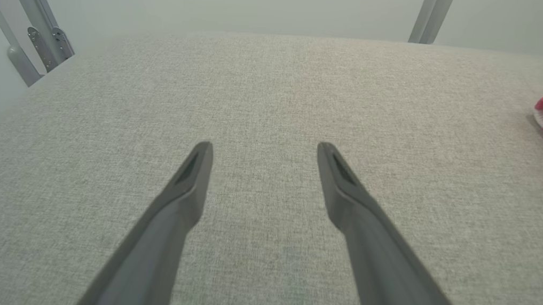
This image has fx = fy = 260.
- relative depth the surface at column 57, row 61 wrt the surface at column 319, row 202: 51.3 cm
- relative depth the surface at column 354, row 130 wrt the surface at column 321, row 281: 7.3 cm
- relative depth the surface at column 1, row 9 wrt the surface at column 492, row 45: -15.6 cm
